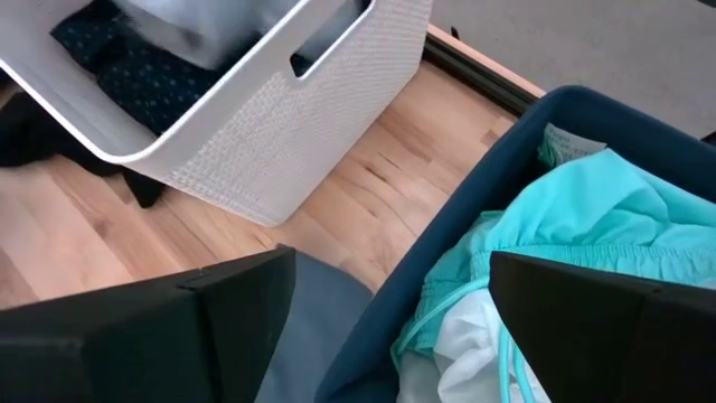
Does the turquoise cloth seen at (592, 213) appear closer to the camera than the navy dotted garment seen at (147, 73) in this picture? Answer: Yes
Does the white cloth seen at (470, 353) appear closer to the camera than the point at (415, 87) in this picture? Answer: Yes
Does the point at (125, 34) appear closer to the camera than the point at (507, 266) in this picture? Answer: No
